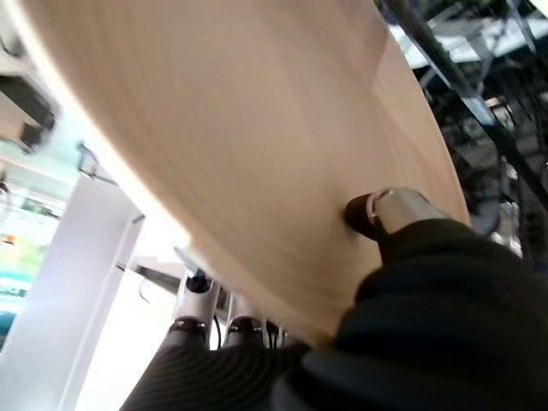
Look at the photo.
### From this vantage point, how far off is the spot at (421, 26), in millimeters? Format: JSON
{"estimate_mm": 167}

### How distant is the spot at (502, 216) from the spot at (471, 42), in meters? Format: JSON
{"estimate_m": 0.214}

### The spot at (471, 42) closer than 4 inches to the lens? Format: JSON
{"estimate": false}

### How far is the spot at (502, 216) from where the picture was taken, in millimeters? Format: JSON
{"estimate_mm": 329}

